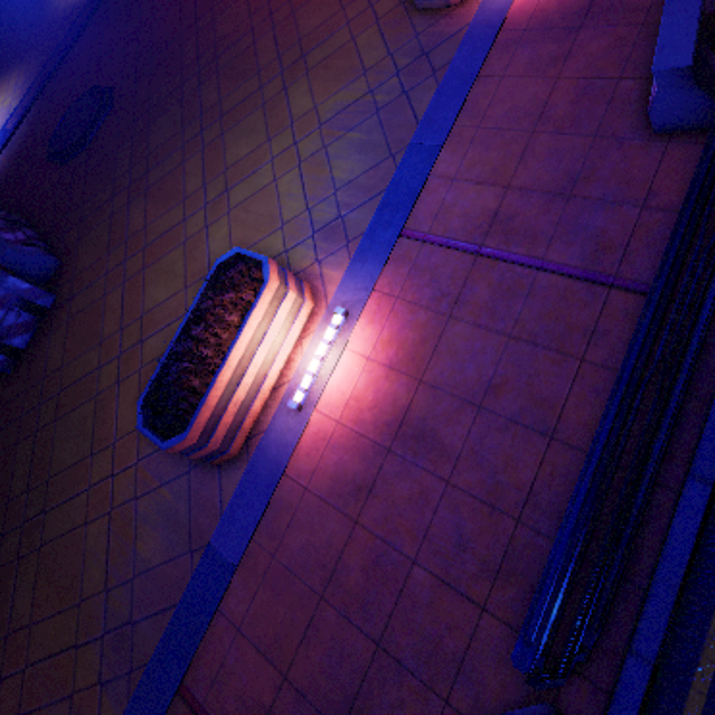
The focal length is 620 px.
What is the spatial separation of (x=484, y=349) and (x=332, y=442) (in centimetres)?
183

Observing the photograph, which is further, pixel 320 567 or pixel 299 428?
pixel 299 428

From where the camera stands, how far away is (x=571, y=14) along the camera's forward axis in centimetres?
639

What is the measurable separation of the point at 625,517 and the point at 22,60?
65.6 feet

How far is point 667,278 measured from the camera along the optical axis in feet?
12.3

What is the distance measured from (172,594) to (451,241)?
4706 mm

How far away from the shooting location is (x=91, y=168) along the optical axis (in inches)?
472

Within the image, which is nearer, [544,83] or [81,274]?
[544,83]

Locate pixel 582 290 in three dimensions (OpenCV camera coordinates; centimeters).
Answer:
(202, -62, 538)

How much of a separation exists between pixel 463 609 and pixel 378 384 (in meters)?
2.13

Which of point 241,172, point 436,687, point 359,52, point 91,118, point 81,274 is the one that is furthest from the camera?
point 91,118

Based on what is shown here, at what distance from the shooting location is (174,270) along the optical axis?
29.9ft

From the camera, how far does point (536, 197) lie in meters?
5.94

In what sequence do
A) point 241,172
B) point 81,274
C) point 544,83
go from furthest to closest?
1. point 81,274
2. point 241,172
3. point 544,83

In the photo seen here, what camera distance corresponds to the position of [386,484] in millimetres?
5952

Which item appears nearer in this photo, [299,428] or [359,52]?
[299,428]

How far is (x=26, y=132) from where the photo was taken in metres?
14.9

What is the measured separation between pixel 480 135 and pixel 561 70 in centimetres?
111

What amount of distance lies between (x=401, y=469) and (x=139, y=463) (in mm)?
3777

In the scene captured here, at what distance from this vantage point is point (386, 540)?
19.0 ft

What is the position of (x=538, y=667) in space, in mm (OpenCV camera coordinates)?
(1051, 1729, 3835)

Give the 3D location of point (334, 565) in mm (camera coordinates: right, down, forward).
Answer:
(-187, 1824, 6013)

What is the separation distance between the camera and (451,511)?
217 inches
